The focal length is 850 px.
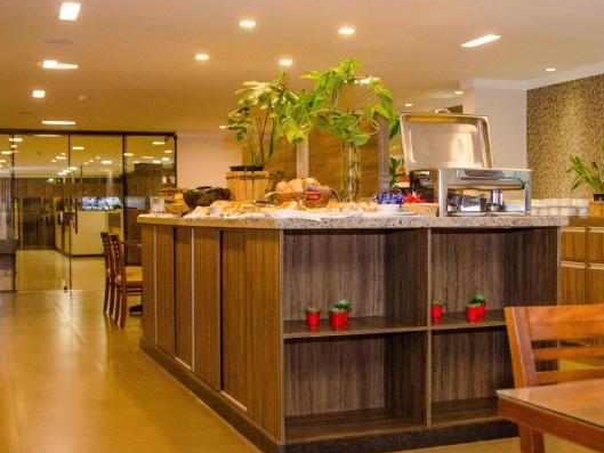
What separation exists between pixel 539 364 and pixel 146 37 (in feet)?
13.5

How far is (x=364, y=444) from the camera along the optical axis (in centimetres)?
387

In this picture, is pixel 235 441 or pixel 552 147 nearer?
pixel 235 441

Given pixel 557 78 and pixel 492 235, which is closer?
pixel 492 235

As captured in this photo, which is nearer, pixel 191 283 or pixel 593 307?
pixel 593 307

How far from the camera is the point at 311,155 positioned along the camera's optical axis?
383 inches

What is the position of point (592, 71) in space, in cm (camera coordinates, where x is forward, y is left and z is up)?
(800, -281, 150)

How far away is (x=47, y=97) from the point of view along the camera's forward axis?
1017 centimetres

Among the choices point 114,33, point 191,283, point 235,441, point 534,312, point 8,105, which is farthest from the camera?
point 8,105

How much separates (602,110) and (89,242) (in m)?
8.62

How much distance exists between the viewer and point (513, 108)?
901 cm

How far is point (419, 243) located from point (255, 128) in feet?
5.86

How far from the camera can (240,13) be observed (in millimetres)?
5893

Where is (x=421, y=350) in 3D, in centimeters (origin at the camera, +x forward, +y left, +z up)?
(393, -56, -58)

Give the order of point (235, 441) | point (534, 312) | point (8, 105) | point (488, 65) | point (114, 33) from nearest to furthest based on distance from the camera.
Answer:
point (534, 312) → point (235, 441) → point (114, 33) → point (488, 65) → point (8, 105)

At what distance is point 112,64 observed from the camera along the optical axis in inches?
315

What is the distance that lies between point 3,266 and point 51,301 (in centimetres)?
263

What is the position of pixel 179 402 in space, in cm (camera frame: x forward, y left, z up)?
(500, 71, -102)

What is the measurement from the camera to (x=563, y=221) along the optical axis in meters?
4.15

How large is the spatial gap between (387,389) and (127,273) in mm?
4646

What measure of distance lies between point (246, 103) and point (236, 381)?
1.46 meters

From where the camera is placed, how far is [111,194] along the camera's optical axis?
1382 centimetres

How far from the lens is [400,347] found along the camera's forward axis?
4.15 metres
